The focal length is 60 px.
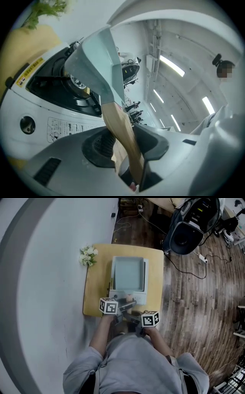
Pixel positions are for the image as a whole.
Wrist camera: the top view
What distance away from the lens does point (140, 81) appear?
4.478m

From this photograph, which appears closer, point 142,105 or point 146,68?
point 146,68

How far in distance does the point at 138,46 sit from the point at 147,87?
11.045ft

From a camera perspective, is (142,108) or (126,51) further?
(142,108)

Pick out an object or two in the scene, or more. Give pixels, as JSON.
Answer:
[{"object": "black burner", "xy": [78, 82]}]

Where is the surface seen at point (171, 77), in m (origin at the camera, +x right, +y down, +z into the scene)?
(2.566, -1.040, 2.460)

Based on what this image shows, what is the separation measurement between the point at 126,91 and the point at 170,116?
14.812 feet

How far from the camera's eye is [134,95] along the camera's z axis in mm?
5755

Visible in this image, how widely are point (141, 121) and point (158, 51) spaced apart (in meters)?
6.008

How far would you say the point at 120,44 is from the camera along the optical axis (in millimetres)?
2055

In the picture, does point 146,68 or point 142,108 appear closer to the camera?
point 146,68

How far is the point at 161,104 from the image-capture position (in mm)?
5036

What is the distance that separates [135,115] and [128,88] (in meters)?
2.640

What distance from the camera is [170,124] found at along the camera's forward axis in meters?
4.264

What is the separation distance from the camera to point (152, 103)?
20.688 feet

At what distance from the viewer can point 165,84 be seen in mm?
3416

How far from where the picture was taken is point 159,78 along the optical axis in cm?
371.9

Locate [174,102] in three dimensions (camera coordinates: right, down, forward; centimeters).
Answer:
(349.2, 34.3, 320.0)
